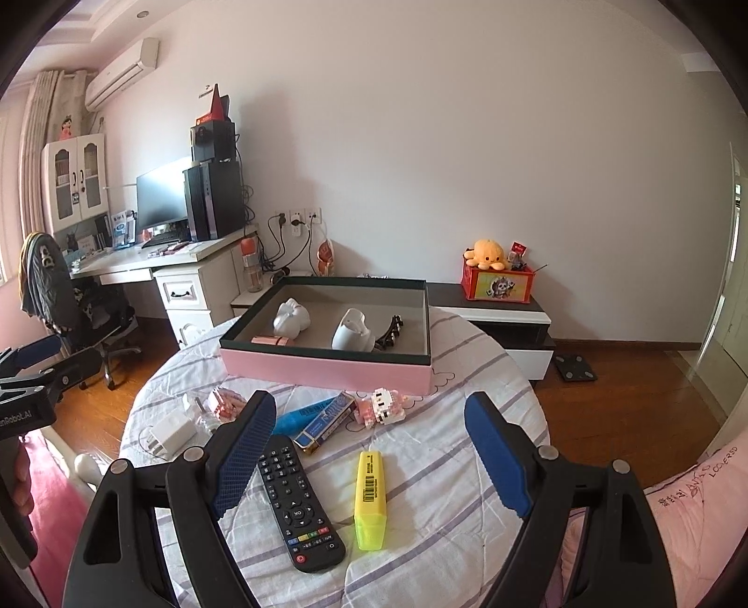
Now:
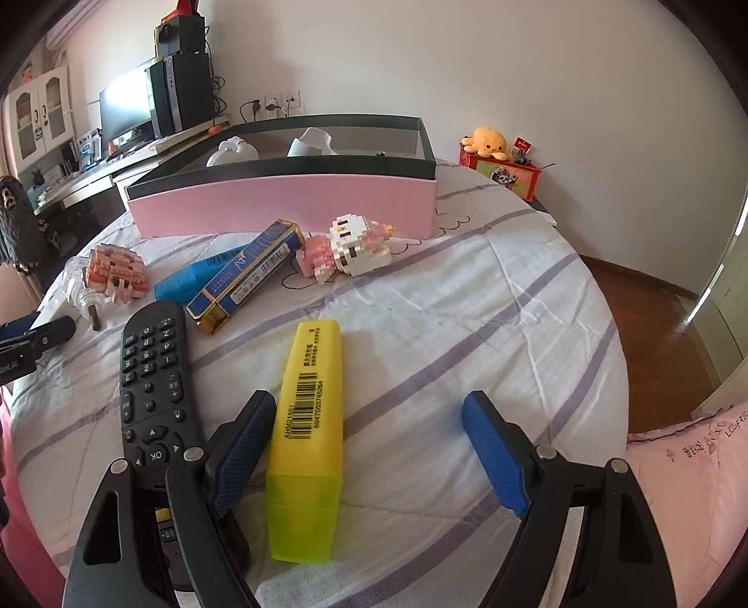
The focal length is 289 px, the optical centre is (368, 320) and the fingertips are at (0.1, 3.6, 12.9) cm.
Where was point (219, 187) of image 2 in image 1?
[294, 359]
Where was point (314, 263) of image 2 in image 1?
[364, 418]
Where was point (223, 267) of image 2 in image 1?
[313, 419]
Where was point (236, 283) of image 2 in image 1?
[324, 430]
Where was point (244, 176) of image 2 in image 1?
[311, 356]
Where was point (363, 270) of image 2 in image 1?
[391, 422]
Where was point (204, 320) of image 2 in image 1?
[307, 449]
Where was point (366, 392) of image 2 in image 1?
[394, 482]
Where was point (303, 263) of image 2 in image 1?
[358, 417]
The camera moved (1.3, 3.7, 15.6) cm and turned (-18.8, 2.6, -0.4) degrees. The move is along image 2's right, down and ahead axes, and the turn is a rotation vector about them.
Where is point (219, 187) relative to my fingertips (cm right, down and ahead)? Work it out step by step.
In image 1: (294, 359)
Lens distortion: too large to triangulate
Depth ≈ 18.3 cm
Right of the camera ≈ -11.4 cm
Down from the camera ≈ -10.2 cm
From the fingertips = (right, down, depth) - fingertips = (-11.4, -10.2, 18.3) - (0.1, 3.6, 12.9) = (-11.5, -13.8, 5.4) cm
If I closed now, would that point be between the fingertips? no
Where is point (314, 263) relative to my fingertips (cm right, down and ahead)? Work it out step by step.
In image 1: (364, 418)
Lens distortion: too large to triangulate
Depth ≈ 16.4 cm
Right of the camera = (x - centre x) * depth / focal length = (314 - 368) * 16.4 / 289 = -3.1 cm
Down from the camera = (y - centre y) * depth / focal length = (263 - 320) * 16.4 / 289 = -3.2 cm
From the fingertips = (right, down, depth) - fingertips = (-3.1, -3.2, 16.4) - (0.1, 3.6, 12.9) = (-3.2, -6.8, 3.5) cm
If I closed now, would that point be between the fingertips? no
